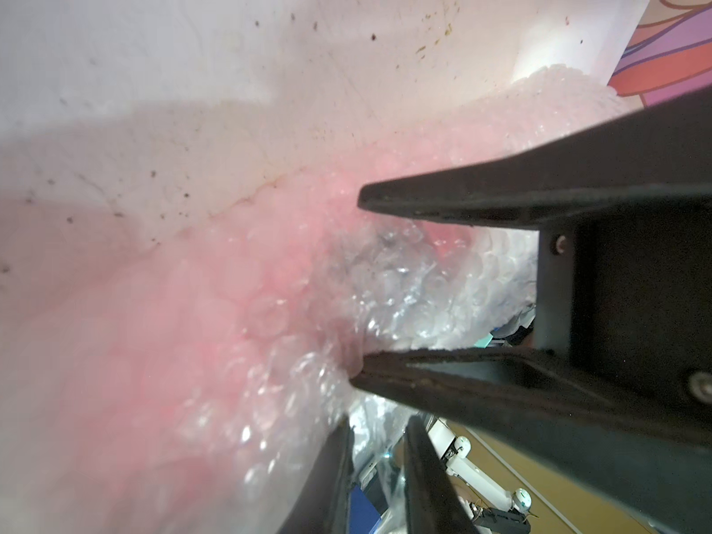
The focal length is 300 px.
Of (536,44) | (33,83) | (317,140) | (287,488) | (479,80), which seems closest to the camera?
(33,83)

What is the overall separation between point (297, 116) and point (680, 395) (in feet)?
0.407

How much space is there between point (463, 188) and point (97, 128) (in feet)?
0.268

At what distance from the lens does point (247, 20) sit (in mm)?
75

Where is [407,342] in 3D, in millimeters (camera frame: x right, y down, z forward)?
(18, 24, 101)

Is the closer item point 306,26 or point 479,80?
point 306,26

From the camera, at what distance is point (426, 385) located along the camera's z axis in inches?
3.04

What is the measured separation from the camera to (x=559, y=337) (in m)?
0.100

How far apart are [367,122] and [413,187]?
0.058 metres

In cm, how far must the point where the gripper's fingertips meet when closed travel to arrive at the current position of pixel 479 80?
17.6

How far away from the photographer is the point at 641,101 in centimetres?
43.6

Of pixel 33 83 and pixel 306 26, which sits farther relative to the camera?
pixel 306 26

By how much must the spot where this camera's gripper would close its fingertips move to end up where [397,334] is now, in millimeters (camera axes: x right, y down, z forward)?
(8, -28, 2)

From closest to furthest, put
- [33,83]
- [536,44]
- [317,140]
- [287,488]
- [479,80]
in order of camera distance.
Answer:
[33,83] → [287,488] → [317,140] → [479,80] → [536,44]

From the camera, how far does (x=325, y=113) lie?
0.343 feet

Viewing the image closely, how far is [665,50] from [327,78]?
58.6 centimetres

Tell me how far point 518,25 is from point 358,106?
12.7cm

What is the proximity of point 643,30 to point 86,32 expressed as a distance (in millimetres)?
640

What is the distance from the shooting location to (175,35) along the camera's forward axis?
2.64 inches

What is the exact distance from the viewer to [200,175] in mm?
86

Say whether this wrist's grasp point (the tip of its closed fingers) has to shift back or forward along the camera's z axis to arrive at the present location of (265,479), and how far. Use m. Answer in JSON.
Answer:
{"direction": "back", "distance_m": 0.021}

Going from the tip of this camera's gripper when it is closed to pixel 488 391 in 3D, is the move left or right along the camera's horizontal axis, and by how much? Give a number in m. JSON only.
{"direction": "right", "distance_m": 0.027}

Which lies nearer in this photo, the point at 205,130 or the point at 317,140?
the point at 205,130

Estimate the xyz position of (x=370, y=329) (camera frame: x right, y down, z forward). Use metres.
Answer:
(0.005, 0.018, 0.093)

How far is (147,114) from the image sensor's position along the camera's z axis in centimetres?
7.1

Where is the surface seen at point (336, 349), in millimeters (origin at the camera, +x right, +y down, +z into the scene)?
(-5, 22, 86)

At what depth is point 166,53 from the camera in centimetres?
6.8
